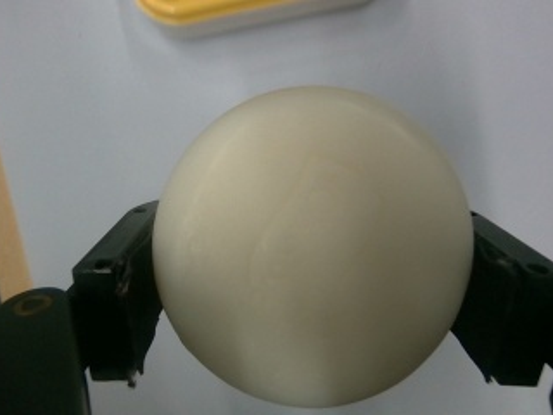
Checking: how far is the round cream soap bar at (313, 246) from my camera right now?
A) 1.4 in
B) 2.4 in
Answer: B
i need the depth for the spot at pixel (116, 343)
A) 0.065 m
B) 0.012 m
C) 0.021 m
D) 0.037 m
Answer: A
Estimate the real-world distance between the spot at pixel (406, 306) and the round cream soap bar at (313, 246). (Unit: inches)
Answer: 0.7 in.
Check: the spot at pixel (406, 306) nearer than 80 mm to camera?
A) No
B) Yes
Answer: B
